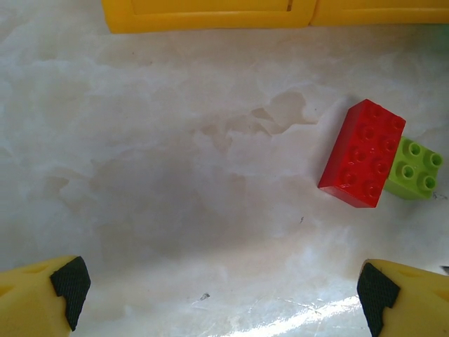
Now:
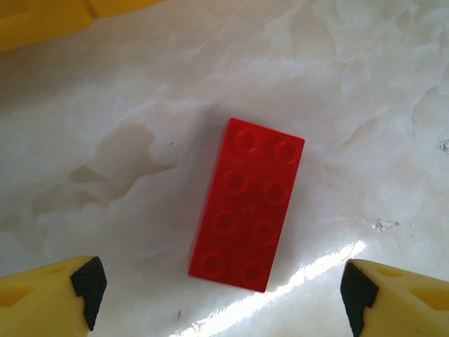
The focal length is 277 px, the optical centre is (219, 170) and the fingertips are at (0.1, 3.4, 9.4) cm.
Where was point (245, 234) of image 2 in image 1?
[370, 165]
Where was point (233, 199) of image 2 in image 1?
[366, 143]
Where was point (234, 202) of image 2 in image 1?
[367, 145]
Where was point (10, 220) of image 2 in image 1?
[211, 128]
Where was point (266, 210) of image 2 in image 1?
[385, 154]
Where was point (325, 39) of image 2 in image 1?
[412, 74]
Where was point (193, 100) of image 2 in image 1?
[331, 88]
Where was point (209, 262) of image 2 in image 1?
[349, 177]
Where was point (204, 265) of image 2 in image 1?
[346, 177]
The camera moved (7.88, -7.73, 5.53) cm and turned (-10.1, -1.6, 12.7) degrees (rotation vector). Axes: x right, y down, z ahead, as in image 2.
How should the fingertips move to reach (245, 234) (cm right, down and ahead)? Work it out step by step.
In image 1: (370, 165)
Lens distortion: small
With the camera's turn undone = (370, 165) rotated by (10.1, 1.6, -12.7) degrees = (374, 79)
Parallax in y = 79 - 234 = -155 px
Pixels from centre = 79 - 170 = -91 px
Depth = (focal length * move down - pixels from centre * move ahead) / parallax = (277 * (-7.73) - (-91) * 5.53) / (-155) = (-2141.21 - (-503.23)) / (-155) = -1637.98 / (-155) = 10.6 cm
Right of the camera = (x - centre x) * depth / focal length = (245 - 219) * 10.6 / 277 = 1.0 cm
Down from the camera = (y - centre y) * depth / focal length = (234 - 170) * 10.6 / 277 = 2.4 cm
Offset = (right, down, depth) - fingertips = (1.0, 2.4, 10.6) - (0.1, 3.4, 9.4) = (0.9, -1.0, 1.2) cm
Between the fingers? no
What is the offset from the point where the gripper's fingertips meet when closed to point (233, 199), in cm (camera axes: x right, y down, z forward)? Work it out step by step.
In image 1: (366, 143)
Lens distortion: small
With the camera's turn undone = (366, 143) rotated by (10.1, 1.6, -12.7) degrees = (367, 57)
Parallax in y = 57 - 199 = -142 px
Pixels from centre = 57 - 170 = -113 px
Depth = (focal length * move down - pixels from centre * move ahead) / parallax = (277 * (-7.73) - (-113) * 5.53) / (-142) = (-2141.21 - (-624.89)) / (-142) = -1516.32 / (-142) = 10.7 cm
Right of the camera = (x - centre x) * depth / focal length = (233 - 219) * 10.7 / 277 = 0.5 cm
Down from the camera = (y - centre y) * depth / focal length = (199 - 170) * 10.7 / 277 = 1.1 cm
Offset = (right, down, depth) - fingertips = (0.5, 1.1, 10.7) - (0.1, 3.4, 9.4) = (0.4, -2.3, 1.3) cm
Between the fingers? no
